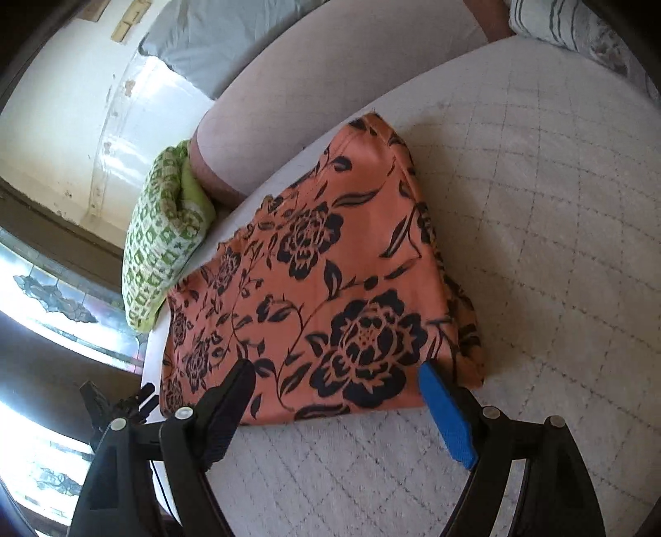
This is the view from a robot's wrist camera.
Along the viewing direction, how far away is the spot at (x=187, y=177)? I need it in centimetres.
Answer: 57.7 cm
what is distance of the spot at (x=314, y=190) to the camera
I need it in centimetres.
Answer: 25.4 cm
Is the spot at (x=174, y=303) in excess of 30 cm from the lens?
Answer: yes
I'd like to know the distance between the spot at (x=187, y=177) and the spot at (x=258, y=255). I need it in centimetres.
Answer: 51.0 cm
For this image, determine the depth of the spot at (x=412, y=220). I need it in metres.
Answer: 0.154 m
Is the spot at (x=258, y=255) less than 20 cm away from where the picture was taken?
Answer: no
